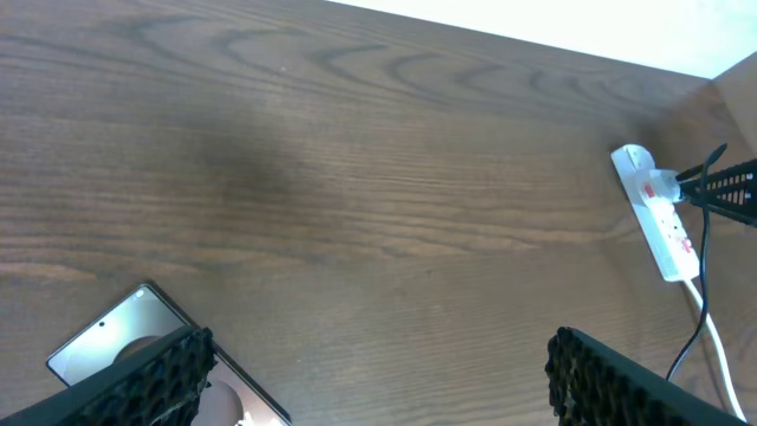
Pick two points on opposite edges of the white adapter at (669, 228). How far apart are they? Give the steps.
Real size ~ 20.3 cm
Edge pixels: (635, 145), (690, 278)
Size in pixels = sqrt((690 - 635)**2 + (278 - 145)**2) = 144 px
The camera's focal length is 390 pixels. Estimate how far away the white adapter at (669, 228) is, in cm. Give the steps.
Distance = focal length * real size / size in pixels = 390 * 20.3 / 144 = 55.0 cm
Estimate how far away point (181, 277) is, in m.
0.313
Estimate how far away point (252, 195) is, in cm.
36.2
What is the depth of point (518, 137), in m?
0.532
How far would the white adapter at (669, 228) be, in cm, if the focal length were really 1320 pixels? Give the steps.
Distance = focal length * real size / size in pixels = 1320 * 20.3 / 144 = 186.1 cm
